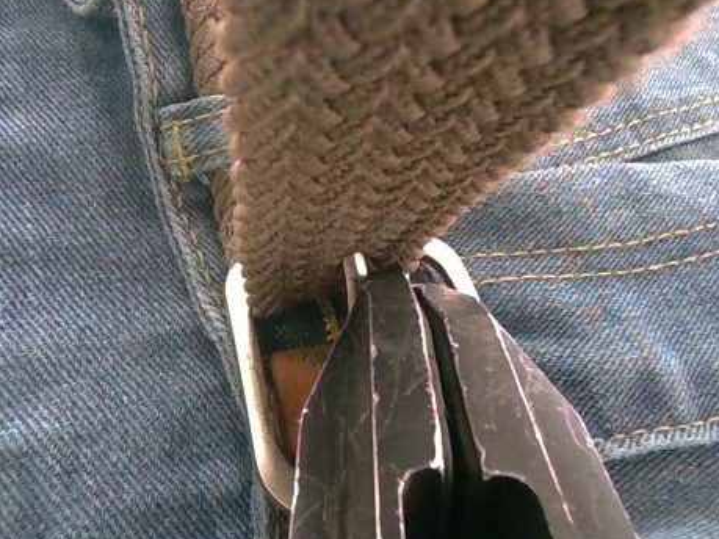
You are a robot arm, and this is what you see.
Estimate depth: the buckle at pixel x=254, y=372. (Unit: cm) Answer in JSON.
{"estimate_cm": 9.7}
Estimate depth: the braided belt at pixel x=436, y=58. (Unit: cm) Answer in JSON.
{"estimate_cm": 4.9}
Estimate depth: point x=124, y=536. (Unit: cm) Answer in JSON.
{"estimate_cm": 9.1}
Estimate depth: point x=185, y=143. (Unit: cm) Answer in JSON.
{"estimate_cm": 10.8}
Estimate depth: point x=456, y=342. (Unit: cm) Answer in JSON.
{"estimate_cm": 7.4}
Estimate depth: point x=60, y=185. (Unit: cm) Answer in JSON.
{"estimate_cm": 11.0}
